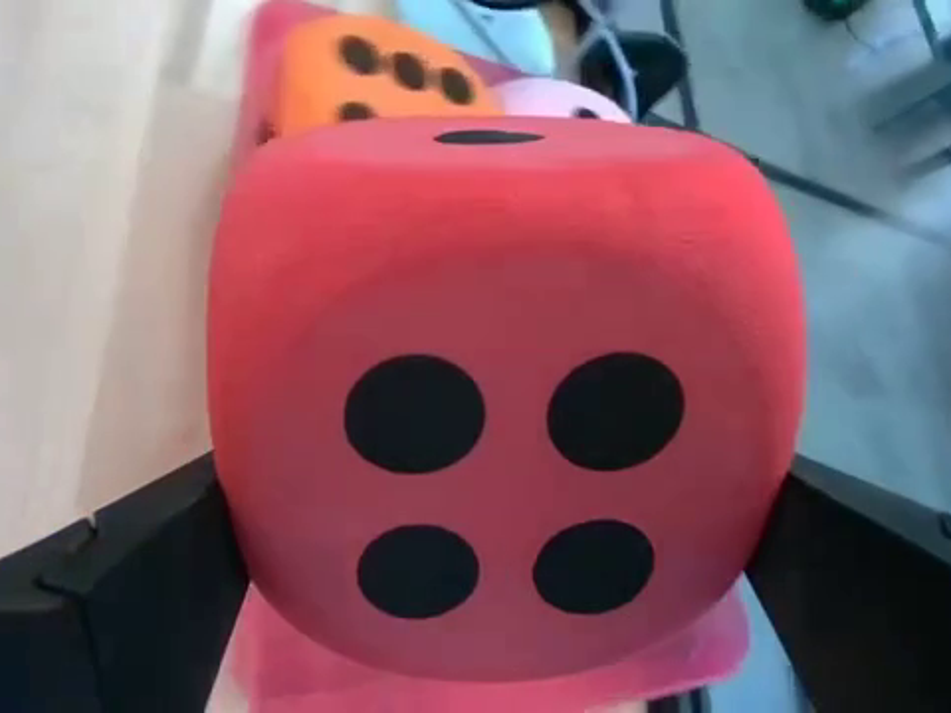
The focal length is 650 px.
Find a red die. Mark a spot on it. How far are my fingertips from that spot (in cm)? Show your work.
Where the fingertips would meet: at (498, 465), depth ≈ 10.9 cm
Red die: at (506, 307), depth ≈ 7.2 cm
Ahead = object depth - fingertip depth = 7.2 - 10.9 = -3.7 cm
Right of the fingertips ≈ -0.3 cm
Down from the fingertips ≈ -2.4 cm
Straight-line distance = sqrt(ahead^2 + right^2 + down^2) = sqrt((-3.7)^2 + (-0.3)^2 + (-2.4)^2) = 4.4 cm
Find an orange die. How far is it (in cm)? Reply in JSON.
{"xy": [365, 70], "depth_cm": 21.9}
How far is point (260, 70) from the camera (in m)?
0.23
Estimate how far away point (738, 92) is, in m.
2.25
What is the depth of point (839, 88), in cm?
265.1
